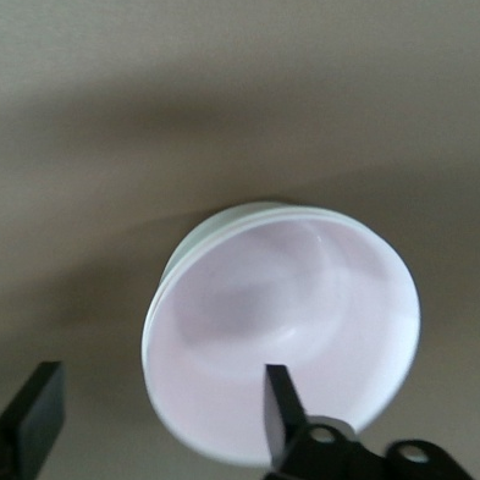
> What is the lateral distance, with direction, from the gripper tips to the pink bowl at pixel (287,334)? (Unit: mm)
About 61 mm right.
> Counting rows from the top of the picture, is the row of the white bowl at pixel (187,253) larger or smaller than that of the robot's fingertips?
The row number is smaller for the white bowl at pixel (187,253).
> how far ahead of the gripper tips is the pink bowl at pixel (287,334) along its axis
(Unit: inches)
About 3.6 in.
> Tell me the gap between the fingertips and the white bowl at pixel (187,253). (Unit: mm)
60 mm in a straight line.
